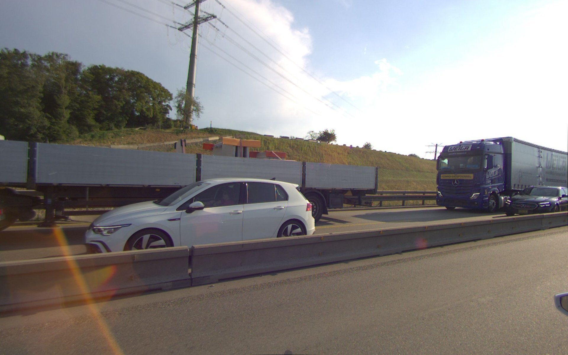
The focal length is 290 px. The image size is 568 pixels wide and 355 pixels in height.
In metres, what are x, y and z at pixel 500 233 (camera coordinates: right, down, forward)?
(6.15, 1.48, 8.37)

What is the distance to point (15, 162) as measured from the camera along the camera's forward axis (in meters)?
5.82

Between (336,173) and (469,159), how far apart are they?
11.5 metres

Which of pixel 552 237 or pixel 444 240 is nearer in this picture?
pixel 444 240

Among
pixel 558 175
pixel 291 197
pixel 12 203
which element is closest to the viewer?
pixel 291 197

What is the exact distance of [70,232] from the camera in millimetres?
7025

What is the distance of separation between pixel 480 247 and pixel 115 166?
8.56 metres

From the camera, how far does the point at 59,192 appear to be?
262 inches

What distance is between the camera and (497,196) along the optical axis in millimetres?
15946

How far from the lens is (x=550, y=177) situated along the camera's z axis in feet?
65.8

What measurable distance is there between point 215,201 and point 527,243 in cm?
770

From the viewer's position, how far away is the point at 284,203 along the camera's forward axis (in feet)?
19.2

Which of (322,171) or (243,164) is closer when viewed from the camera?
(243,164)

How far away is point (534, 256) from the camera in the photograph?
5973 mm

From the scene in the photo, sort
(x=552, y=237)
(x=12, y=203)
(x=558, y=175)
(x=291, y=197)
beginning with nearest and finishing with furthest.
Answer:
(x=291, y=197)
(x=12, y=203)
(x=552, y=237)
(x=558, y=175)

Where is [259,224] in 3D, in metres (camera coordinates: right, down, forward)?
(-0.49, 0.81, 5.49)

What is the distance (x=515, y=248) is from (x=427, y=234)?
6.24 ft

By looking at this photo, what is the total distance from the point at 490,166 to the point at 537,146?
6264 millimetres

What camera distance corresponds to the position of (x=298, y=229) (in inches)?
238

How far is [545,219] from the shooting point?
34.0 feet

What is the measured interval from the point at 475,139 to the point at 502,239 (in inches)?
404

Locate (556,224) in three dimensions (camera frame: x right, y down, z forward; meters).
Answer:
(9.85, 1.57, 10.61)
